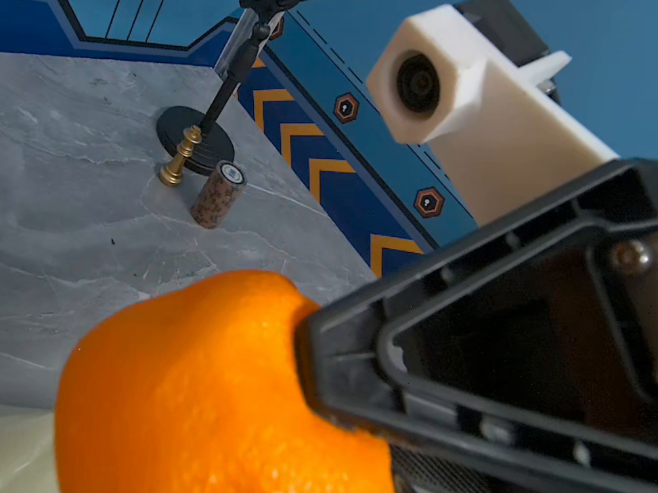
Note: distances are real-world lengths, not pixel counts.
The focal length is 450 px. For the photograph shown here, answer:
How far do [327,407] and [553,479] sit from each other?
0.136ft

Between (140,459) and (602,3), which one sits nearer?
(140,459)

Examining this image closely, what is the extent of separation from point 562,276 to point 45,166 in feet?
1.546

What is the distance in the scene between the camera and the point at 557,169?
147 millimetres

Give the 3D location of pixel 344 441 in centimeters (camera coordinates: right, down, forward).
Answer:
(0.2, 3.0, 7.7)

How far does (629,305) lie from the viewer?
0.103 m

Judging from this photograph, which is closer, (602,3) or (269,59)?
(602,3)

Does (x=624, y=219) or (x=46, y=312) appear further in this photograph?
(x=46, y=312)

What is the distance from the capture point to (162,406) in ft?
0.213

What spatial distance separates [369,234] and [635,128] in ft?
1.206

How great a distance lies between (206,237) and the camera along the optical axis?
0.523 meters

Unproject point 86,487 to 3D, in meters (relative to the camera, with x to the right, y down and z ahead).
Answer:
(-0.036, 0.033, 0.063)

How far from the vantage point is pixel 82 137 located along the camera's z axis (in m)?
0.480

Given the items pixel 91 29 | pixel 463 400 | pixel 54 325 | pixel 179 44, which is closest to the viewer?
pixel 463 400

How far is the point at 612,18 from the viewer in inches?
23.29

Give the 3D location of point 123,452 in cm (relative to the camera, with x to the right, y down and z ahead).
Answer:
(-3.0, 2.8, 6.3)

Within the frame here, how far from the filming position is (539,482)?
8.7cm

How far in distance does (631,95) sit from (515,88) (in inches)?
21.87

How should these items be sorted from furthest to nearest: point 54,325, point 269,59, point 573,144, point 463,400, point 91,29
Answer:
point 269,59 > point 91,29 > point 54,325 > point 573,144 > point 463,400

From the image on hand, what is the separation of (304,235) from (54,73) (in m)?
0.381

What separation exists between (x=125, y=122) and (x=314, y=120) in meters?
0.350

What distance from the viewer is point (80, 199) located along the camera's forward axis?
430 millimetres

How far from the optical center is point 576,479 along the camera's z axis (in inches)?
3.33
